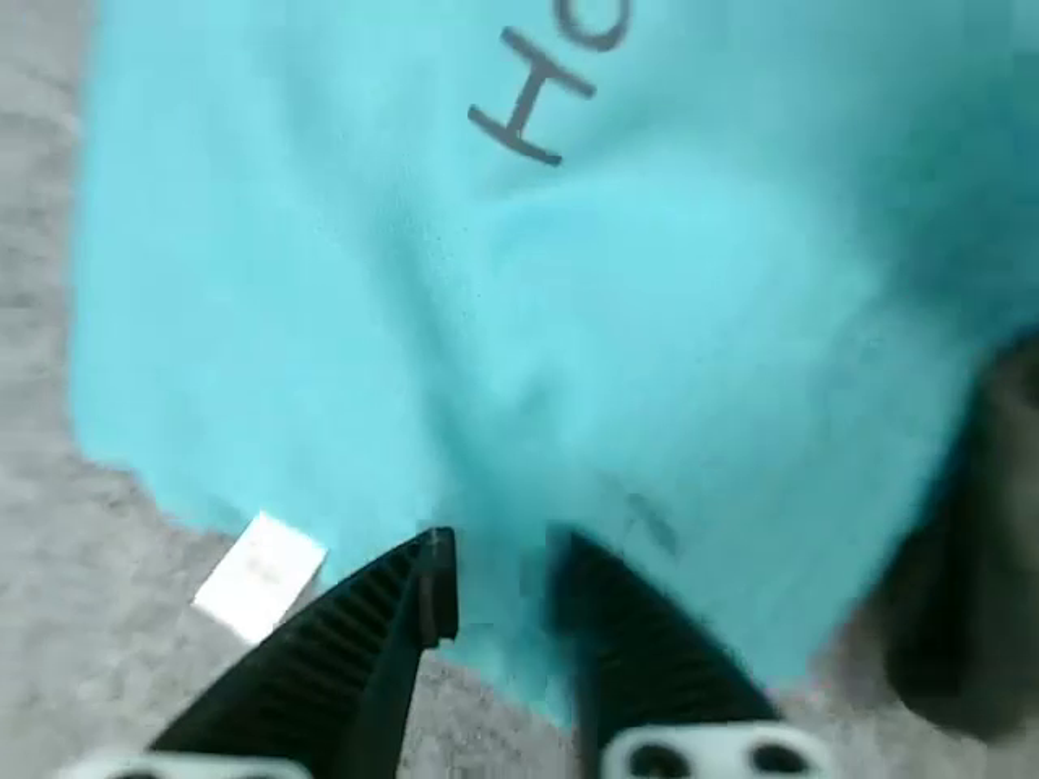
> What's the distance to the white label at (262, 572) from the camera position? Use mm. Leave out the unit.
149
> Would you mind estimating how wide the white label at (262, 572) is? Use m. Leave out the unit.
0.017
